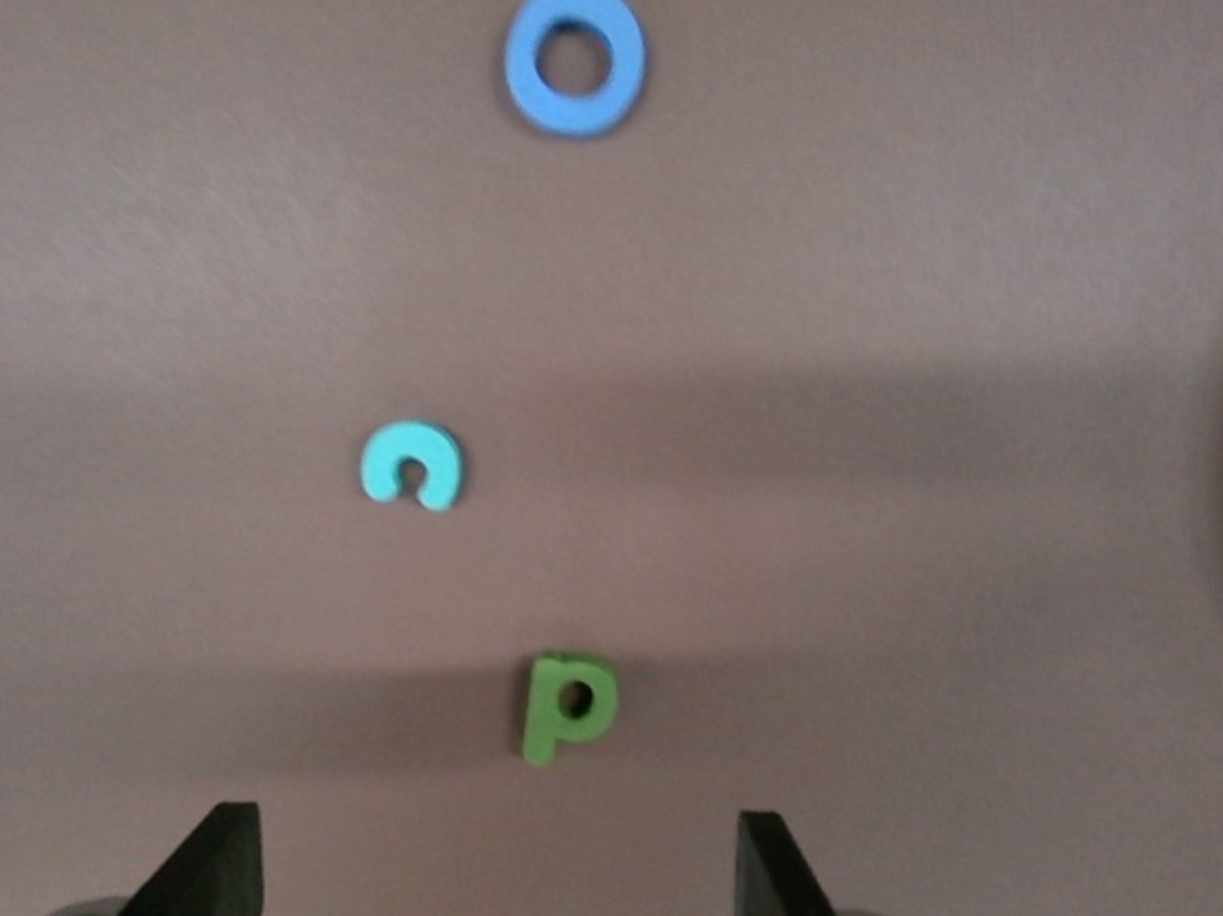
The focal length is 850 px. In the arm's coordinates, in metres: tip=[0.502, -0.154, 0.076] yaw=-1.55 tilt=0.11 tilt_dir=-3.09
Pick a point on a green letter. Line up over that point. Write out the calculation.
Green letter: pixel (566, 704)
Going straight down, the gripper lands at: (515, 694)
Offset right in the image ≈ 0.014 m
Offset up in the image ≈ -0.002 m
Image right, in the arm's axes = (cos(yaw), sin(yaw)) = (cos(-1.55), sin(-1.55)) = (0.021, -1.000)
Image up, in the arm's axes = (-sin(yaw), cos(yaw)) = (1.000, 0.021)
Move = offset right × image right + offset up × image up = 0.014 × (0.021, -1.000) + (-0.002) × (1.000, 0.021) = (-0.002, -0.014) m
Goal = tip + move = (0.502, -0.154) + (-0.002, -0.014) = (0.500, -0.168) m
Distance to move = √((-0.002)² + (-0.014)²) = 0.014 m
Lined up to begin with (within 0.02 m)? 0.014 < 0.02, so yes
